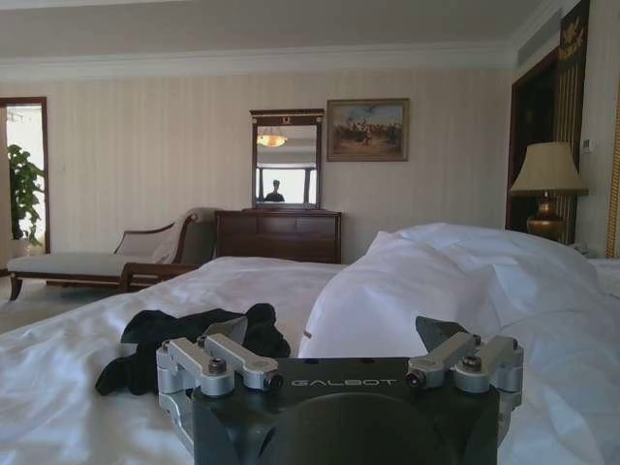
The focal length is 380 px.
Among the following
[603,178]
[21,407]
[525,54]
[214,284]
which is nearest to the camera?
[21,407]

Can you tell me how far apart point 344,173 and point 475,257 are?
3211 millimetres

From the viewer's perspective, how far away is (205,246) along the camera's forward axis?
3.663 metres

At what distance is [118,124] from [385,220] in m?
2.956

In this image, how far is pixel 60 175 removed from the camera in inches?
162.68

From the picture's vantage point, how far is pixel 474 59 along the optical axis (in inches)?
139.47

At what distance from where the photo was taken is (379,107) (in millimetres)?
3673

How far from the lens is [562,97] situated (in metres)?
2.582

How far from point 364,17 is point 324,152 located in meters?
1.208

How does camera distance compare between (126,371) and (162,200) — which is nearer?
(126,371)

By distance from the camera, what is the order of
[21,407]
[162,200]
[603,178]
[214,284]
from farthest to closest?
[162,200]
[603,178]
[214,284]
[21,407]

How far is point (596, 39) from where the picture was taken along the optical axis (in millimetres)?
2270

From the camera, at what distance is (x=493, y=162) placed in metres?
3.577

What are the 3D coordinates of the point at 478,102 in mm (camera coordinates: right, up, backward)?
(1570, 1274, -3562)

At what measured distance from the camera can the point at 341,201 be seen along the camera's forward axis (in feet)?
12.415

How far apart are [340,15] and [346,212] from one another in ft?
5.608

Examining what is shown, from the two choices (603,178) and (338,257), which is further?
(338,257)

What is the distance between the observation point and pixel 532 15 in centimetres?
300.9

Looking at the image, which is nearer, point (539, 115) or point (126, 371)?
point (126, 371)

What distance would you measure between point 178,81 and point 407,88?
2.303 m

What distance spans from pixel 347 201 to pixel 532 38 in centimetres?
206.3

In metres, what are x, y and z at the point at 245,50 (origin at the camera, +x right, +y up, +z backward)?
(-0.647, 1.854, -3.766)

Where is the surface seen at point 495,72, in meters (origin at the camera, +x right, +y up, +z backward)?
(1.719, 1.543, -3.526)
